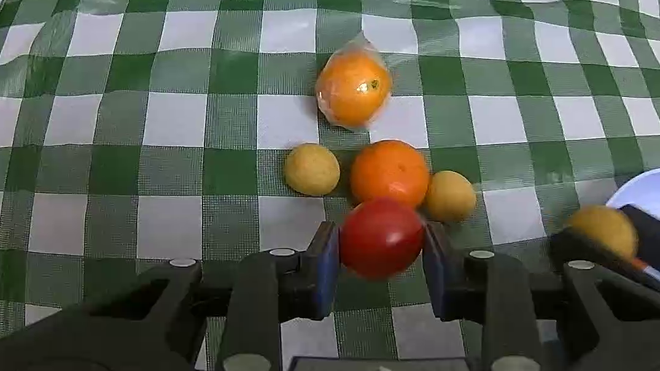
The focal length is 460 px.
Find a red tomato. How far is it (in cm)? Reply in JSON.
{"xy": [380, 238], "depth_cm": 14.1}
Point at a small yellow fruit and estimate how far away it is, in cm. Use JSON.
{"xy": [312, 172], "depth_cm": 21.4}
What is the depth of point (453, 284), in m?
0.098
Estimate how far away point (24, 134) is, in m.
0.194
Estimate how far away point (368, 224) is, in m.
0.144
